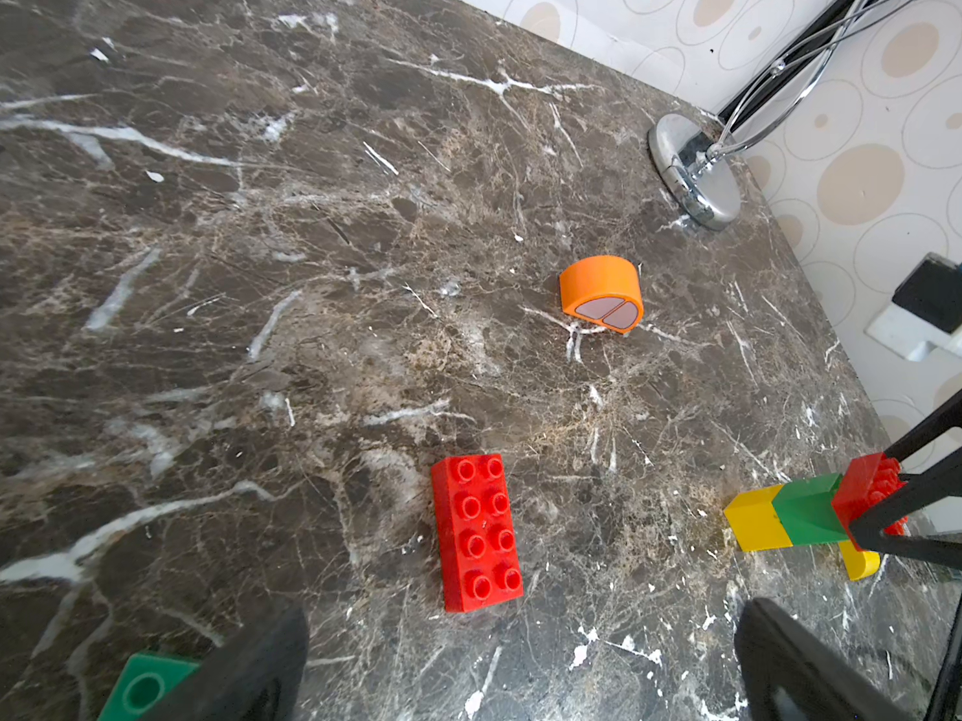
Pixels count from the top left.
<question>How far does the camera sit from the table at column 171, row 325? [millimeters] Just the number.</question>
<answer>180</answer>
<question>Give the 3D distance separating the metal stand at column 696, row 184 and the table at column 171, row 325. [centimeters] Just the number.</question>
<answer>50.5</answer>
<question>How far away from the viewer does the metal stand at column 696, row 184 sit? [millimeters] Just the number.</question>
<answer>496</answer>
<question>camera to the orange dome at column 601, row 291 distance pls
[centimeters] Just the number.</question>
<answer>30.3</answer>
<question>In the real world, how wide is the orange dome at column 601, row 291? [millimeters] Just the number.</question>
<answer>58</answer>
